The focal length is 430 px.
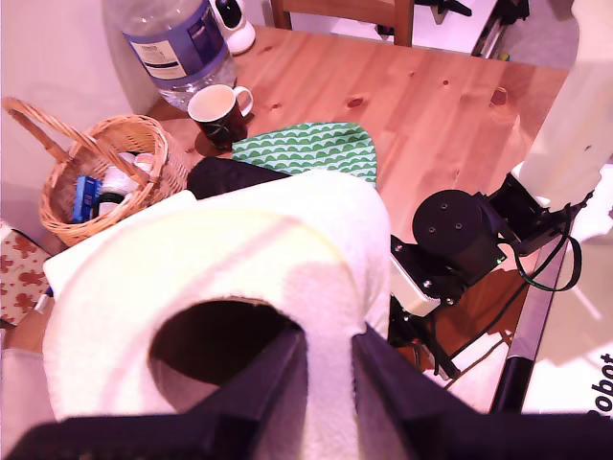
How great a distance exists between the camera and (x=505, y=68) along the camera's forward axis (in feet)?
2.40

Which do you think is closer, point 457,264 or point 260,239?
point 260,239

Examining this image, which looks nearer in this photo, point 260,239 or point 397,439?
point 397,439

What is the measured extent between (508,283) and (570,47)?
1.48 m

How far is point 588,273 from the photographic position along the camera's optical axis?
1.730ft

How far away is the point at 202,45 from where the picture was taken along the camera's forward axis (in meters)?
0.73

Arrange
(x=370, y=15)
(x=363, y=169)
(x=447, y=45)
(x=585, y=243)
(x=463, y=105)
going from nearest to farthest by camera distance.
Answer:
(x=585, y=243)
(x=363, y=169)
(x=463, y=105)
(x=370, y=15)
(x=447, y=45)

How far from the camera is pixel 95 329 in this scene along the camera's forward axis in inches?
4.33

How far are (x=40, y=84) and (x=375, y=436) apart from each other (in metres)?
0.77

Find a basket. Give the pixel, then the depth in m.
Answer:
(97, 172), 0.711 m

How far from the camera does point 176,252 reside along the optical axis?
0.360 ft

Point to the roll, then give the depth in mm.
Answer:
(221, 278), 110 mm

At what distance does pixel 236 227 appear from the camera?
0.359 ft

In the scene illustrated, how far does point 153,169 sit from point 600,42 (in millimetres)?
523

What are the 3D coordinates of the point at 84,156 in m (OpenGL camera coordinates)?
(-0.361, 0.124, -0.688)

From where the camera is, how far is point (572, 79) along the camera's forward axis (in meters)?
0.32

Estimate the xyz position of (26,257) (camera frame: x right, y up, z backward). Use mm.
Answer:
(-416, -32, -631)

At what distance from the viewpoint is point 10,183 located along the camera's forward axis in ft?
2.24

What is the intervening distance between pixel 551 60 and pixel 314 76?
3.988ft
